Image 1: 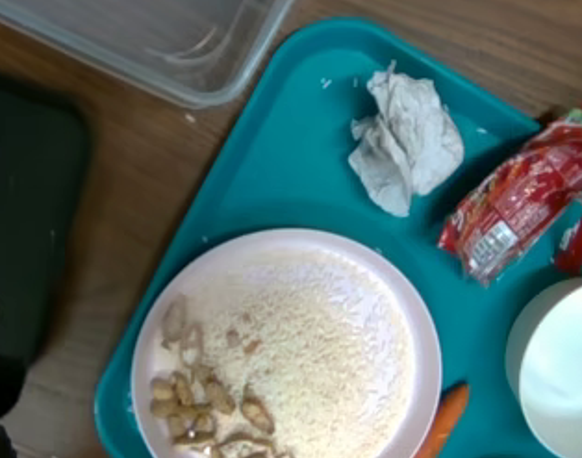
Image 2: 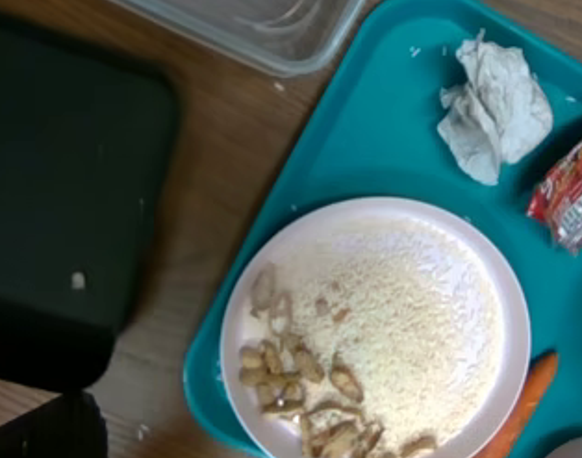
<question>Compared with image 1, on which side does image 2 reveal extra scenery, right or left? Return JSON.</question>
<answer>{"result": "left"}</answer>
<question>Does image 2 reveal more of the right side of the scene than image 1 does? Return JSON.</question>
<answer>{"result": "no"}</answer>
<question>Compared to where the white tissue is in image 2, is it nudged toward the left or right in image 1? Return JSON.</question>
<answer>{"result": "left"}</answer>
